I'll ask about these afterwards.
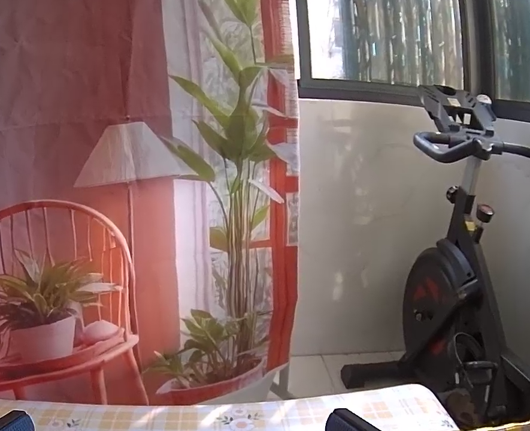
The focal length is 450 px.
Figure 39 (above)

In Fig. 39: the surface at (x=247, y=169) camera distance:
107.4 centimetres
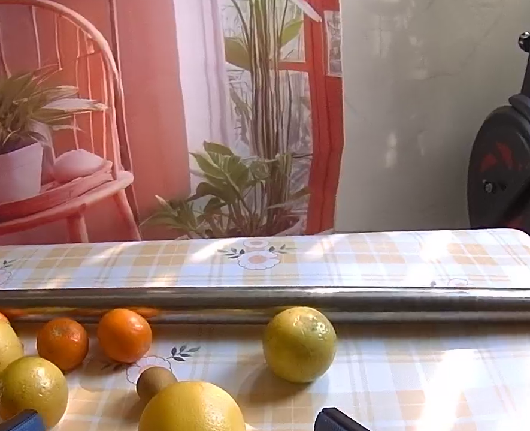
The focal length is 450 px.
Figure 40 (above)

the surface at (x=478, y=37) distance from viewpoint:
121.4 centimetres
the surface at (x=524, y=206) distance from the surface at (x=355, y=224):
60.0 centimetres
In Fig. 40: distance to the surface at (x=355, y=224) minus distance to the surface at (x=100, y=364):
118.1 centimetres
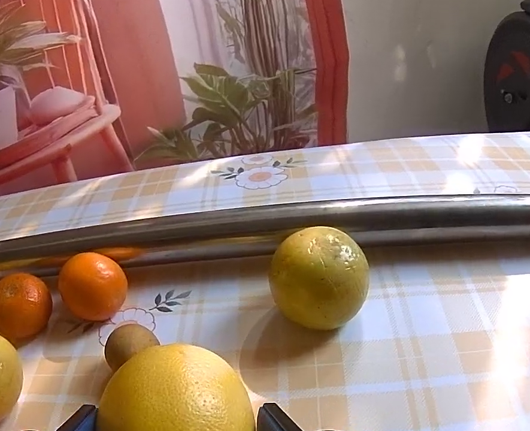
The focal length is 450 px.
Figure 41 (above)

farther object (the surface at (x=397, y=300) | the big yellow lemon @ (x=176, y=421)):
the surface at (x=397, y=300)
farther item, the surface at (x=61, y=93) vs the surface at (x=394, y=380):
the surface at (x=61, y=93)
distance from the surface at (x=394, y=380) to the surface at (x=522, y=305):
8.9 centimetres
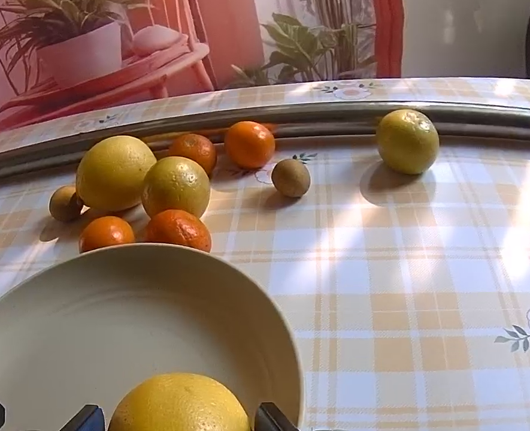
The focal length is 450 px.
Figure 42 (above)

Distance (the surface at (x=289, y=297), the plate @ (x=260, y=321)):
4.1 centimetres
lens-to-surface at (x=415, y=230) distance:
27.0 centimetres
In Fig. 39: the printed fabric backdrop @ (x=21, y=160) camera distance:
71.9 centimetres
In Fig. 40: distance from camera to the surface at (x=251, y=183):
90.0 centimetres
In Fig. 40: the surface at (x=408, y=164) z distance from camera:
139.4 centimetres
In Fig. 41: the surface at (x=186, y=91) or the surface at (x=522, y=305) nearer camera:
the surface at (x=522, y=305)
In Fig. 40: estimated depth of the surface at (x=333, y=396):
25.9 centimetres
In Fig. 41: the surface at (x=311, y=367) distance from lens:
18.9 centimetres
